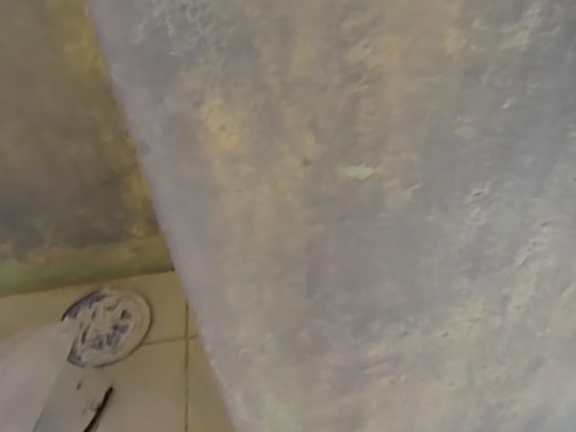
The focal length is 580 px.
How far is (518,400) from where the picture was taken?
1.548 feet

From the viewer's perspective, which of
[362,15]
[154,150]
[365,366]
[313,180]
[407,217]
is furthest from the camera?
[365,366]

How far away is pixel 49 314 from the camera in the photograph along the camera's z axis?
36.48 inches

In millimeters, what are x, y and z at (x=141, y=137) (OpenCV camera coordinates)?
(-54, -30, 228)

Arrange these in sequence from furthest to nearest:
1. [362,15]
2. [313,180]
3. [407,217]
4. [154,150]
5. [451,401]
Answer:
[451,401] > [407,217] > [313,180] > [154,150] > [362,15]

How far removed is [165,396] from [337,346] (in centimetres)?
48.4

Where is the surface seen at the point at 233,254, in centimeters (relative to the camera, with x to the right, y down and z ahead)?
(-2.4, 1.8, 28.5)

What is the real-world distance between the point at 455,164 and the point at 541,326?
0.18 meters

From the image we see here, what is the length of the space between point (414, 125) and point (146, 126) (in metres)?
0.11

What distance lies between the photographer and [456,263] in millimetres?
318

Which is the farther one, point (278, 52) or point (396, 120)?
point (396, 120)

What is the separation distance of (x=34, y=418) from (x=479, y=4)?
29.08 inches

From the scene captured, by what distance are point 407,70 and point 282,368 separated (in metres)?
0.22

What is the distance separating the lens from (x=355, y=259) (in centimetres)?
30.3

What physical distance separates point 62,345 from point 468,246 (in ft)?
1.94

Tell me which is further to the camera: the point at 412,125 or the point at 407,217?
the point at 407,217

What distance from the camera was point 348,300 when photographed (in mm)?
330

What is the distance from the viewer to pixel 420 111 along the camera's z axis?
0.24 meters

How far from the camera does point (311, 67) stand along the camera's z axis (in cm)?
21.5

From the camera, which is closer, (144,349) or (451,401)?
(451,401)

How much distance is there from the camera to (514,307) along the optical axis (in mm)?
363

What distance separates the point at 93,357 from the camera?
85.6cm

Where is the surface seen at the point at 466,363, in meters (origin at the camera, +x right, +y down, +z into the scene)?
(0.130, 0.106, 0.412)
